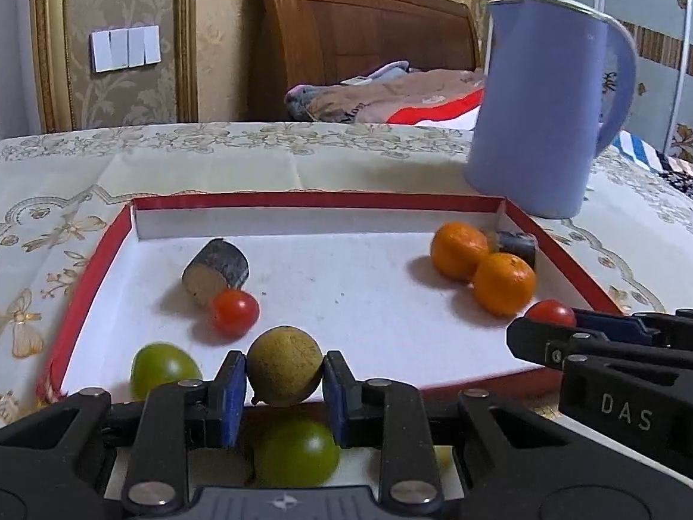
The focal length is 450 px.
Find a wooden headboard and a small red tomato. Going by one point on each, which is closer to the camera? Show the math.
Wooden headboard: pixel (332, 23), depth ≈ 126.7 cm
Small red tomato: pixel (236, 311), depth ≈ 24.0 cm
Compare the depths: 24.0 < 126.7
Closer to the camera: small red tomato
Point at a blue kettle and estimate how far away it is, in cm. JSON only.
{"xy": [541, 131], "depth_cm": 38.2}
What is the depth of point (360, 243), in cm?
33.6
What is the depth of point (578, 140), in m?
0.377
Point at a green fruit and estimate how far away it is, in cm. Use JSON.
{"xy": [160, 362], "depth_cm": 18.7}
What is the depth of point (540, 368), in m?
0.186
